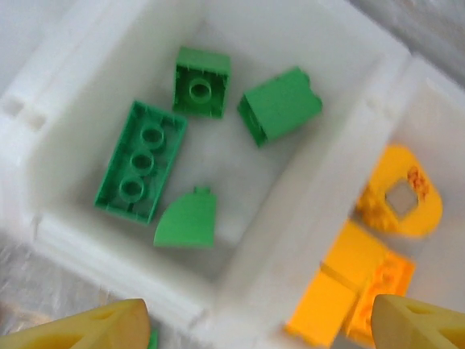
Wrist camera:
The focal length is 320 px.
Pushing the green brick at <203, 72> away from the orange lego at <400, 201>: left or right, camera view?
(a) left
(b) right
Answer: a
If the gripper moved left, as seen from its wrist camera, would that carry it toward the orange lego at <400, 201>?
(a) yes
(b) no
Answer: b
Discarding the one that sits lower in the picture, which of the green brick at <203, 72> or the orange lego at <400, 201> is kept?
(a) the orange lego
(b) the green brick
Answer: b
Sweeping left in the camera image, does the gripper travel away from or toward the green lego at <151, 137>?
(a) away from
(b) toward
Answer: b
